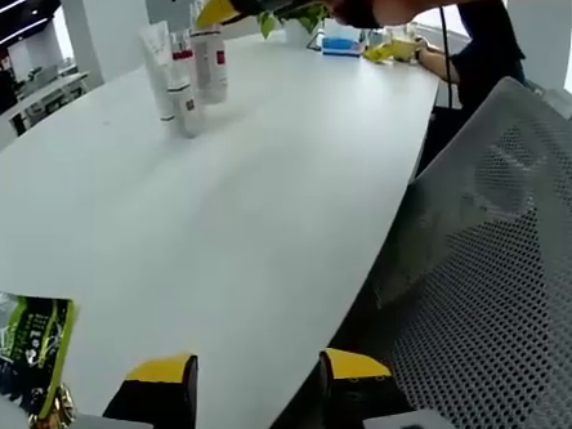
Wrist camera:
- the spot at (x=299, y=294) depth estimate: 7.7 inches
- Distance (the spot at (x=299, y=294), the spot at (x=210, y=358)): 3.1 inches
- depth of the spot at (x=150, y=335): 6.5 inches
